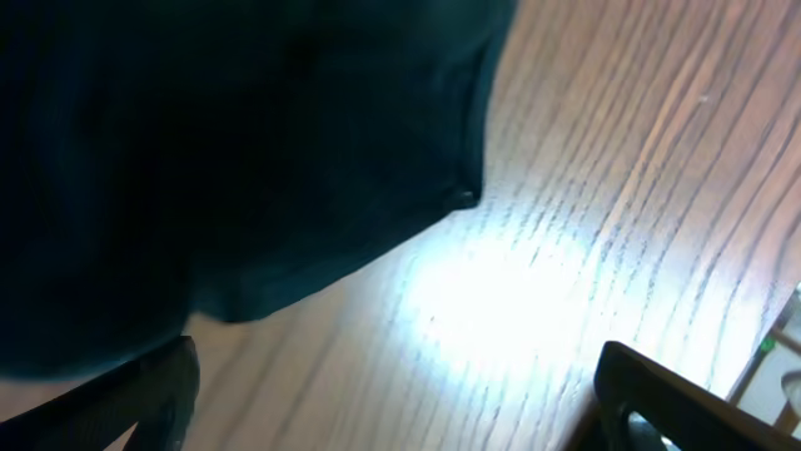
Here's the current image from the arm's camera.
Question: Determine if the black fabric at pixel x=243, y=135 is positioned left of the end effector.
[1] Yes
[2] No
Answer: [1] Yes

Question: find the forward offset of the black fabric at pixel x=243, y=135 from the fingertips along the gripper's pointing direction
[1] 0.05 meters
[2] 0.23 meters
[3] 0.11 meters
Answer: [1] 0.05 meters

Question: vertical gripper-frame offset to the black fabric at pixel x=243, y=135?
[1] up 0.04 meters
[2] down 0.04 meters
Answer: [1] up 0.04 meters

